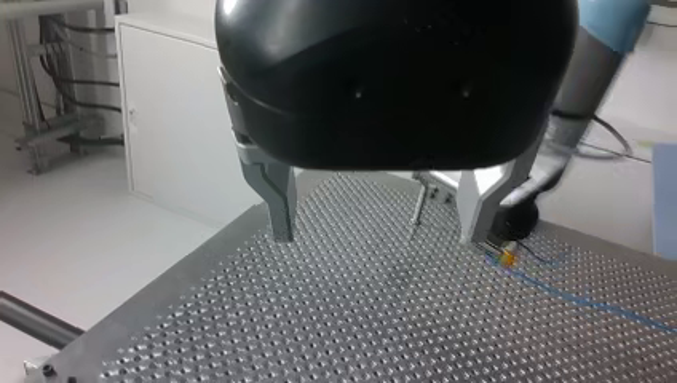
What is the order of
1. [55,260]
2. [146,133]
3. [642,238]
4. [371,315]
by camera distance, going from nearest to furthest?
[371,315], [642,238], [55,260], [146,133]

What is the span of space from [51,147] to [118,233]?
69.7 cm

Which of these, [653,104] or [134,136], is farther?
[134,136]

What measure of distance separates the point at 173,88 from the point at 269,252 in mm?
1200

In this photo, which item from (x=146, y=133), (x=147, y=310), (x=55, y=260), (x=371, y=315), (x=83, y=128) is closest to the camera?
(x=147, y=310)

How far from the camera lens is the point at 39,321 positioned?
0.565m

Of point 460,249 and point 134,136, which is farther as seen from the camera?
point 134,136

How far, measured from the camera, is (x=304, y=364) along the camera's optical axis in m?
0.533

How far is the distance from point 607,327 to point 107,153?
2.261 meters

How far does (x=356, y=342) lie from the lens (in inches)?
22.66

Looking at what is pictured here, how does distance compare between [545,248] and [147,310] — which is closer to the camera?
[147,310]

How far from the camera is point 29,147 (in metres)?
1.977

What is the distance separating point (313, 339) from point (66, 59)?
204.7 cm

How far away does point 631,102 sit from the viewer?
136.7 cm

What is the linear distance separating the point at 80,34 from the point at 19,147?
1.739ft

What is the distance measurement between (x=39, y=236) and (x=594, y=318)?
5.812 ft

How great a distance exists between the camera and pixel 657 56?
4.259ft

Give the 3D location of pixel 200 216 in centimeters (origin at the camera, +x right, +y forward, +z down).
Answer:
(-56.4, 190.6, 3.8)

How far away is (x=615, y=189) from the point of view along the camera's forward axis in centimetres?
142.3

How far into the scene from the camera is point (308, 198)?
0.852m

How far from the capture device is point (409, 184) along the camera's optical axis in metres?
0.965

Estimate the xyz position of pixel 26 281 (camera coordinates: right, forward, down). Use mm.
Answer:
(-997, 1526, 236)

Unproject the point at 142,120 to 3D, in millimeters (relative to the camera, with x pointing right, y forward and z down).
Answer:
(-747, 1808, -320)
